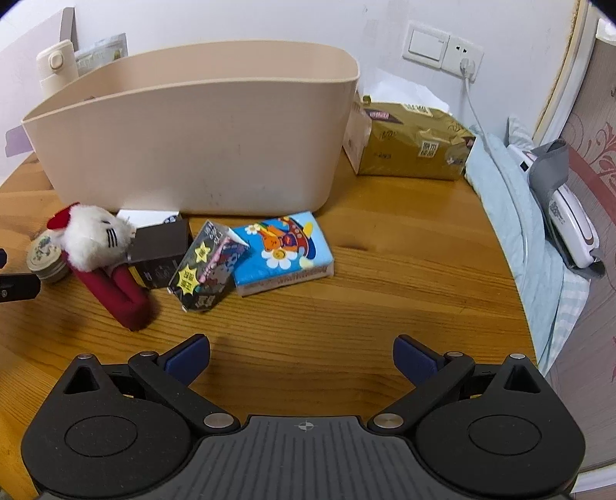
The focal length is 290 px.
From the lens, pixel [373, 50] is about 17 inches away.
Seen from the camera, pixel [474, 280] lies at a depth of 8 inches.
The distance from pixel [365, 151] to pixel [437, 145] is 3 inches.
